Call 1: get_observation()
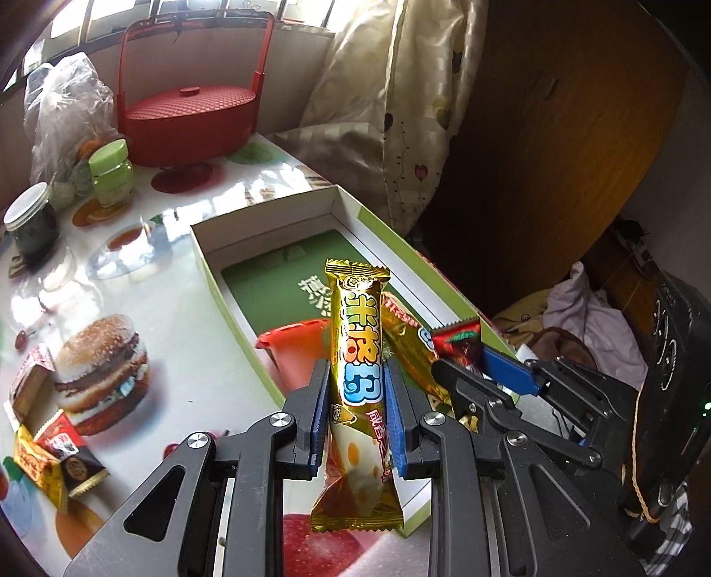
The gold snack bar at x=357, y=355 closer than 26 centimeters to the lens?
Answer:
Yes
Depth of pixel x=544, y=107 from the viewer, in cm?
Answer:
48.8
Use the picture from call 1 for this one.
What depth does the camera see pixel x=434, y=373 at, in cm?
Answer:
15.5
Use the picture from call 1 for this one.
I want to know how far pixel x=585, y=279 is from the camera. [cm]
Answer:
67.2
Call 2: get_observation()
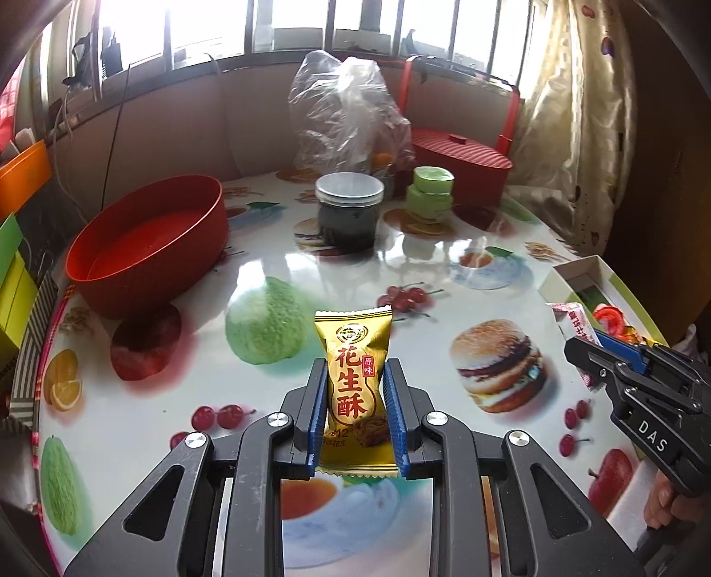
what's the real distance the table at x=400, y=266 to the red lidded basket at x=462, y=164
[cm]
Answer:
21.3
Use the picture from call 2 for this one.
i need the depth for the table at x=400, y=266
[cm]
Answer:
27.4
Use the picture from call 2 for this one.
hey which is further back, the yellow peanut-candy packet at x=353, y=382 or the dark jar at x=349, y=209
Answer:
dark jar
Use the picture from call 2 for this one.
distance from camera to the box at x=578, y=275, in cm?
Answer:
28.7
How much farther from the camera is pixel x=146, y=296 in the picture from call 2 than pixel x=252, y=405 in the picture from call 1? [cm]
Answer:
4.5
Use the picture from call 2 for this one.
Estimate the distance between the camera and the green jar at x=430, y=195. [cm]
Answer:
31.1
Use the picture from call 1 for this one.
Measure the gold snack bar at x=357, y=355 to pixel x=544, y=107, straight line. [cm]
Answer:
87.6
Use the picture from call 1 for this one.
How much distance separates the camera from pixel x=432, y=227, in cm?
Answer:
91.9
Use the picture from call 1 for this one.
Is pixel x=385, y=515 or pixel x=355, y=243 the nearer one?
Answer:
pixel x=385, y=515
